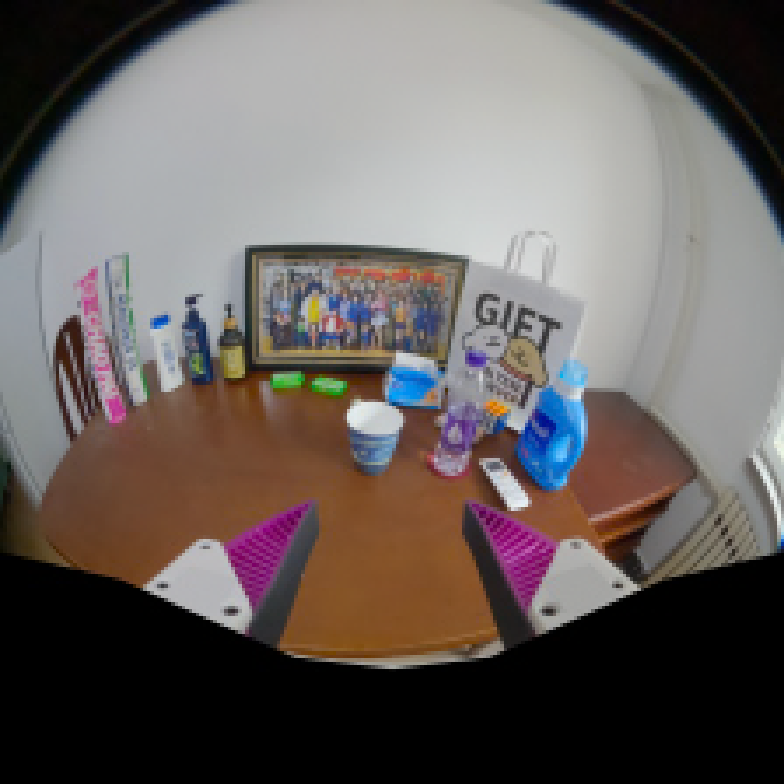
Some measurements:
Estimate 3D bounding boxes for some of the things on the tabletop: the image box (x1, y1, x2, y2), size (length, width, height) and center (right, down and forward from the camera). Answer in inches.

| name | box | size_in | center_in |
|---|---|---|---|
| white remote control | [480, 458, 528, 511] | [5.0, 1.8, 0.9] | [8.1, 6.8, 20.6] |

